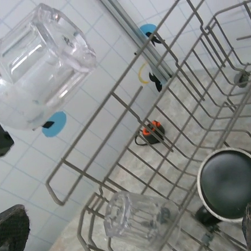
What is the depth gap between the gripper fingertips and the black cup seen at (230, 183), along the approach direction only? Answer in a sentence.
The approach-axis offset between the TCP and the black cup seen at (230, 183) is 12.3 centimeters.
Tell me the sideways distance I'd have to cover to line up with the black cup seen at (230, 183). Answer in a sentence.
The TCP must translate sideways to align with the black cup seen at (230, 183), by 10.5 centimeters to the right.
